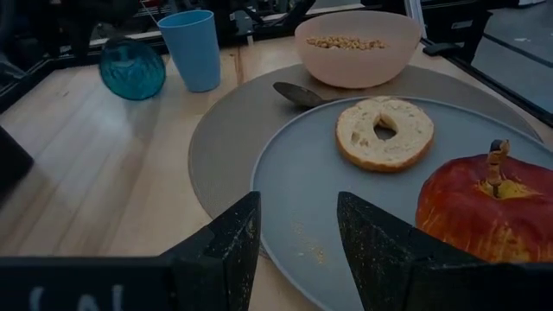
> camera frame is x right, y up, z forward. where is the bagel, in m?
(0.093, 0.003, 0.264)
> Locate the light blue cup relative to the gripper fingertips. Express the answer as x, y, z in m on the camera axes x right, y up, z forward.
(-0.130, 0.188, 0.255)
